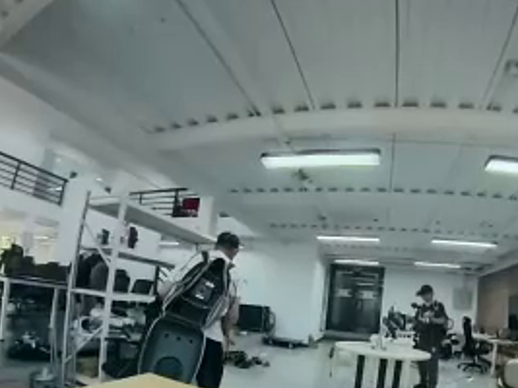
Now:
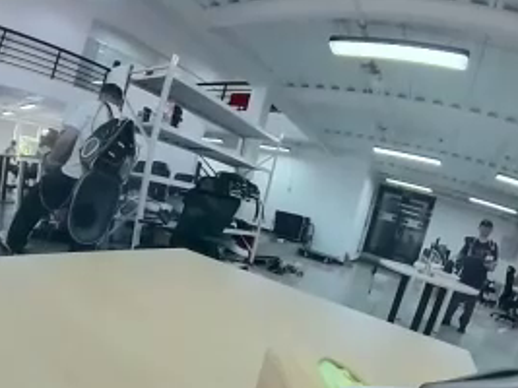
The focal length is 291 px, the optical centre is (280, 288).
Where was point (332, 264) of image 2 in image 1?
[297, 348]
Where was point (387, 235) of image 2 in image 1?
[346, 309]
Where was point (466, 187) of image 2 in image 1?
[409, 253]
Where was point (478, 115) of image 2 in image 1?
[402, 193]
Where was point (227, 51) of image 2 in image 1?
[176, 168]
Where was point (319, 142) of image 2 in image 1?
[267, 236]
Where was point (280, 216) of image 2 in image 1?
[242, 308]
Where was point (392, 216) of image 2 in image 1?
[348, 291]
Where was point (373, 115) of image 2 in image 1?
[312, 208]
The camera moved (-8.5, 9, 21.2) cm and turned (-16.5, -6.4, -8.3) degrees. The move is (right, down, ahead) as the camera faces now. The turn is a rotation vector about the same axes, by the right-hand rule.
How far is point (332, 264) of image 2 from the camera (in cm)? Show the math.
In image 1: (297, 348)
Lens distortion: small
Corrected for the turn = (297, 348) rotated by (16.5, 6.4, 8.3) degrees = (327, 268)
Disparity in x = 327 - 332 = -5 px, too small to triangulate
Estimated depth ~ 546.3 cm
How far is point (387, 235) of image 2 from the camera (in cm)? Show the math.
In image 1: (346, 309)
Lens distortion: small
Corrected for the turn = (346, 309) rotated by (16.5, 6.4, 8.3) degrees = (385, 236)
Disparity in x = 385 - 387 = -2 px, too small to triangulate
Estimated depth ~ 525.7 cm
